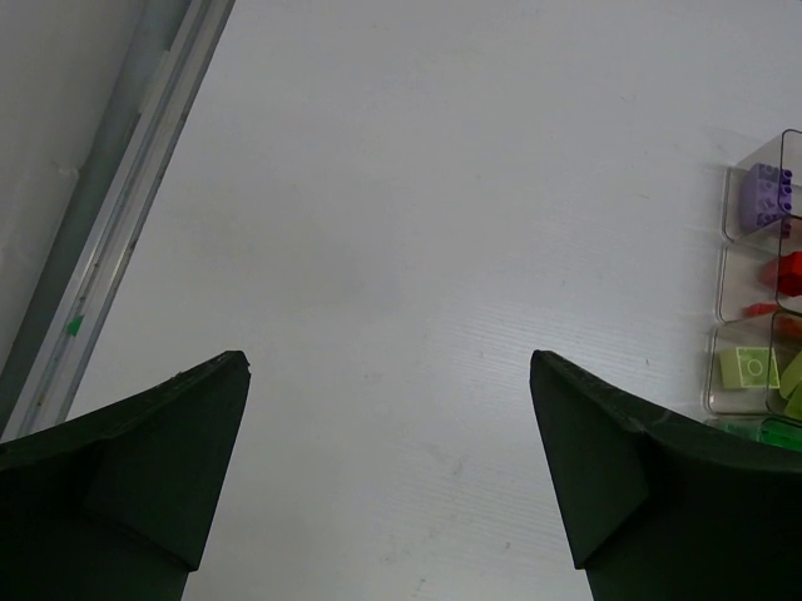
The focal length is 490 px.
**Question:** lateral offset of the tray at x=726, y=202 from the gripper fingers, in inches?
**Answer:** right by 11.8 in

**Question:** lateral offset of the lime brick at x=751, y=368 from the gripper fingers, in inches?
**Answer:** right by 11.0 in

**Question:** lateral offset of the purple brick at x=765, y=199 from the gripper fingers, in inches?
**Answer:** right by 12.6 in

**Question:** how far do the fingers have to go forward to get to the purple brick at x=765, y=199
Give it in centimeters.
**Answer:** 25.6 cm

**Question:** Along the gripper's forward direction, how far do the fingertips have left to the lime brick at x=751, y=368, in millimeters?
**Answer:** 121 mm

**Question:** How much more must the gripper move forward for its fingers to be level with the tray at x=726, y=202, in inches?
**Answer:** 10.6 in

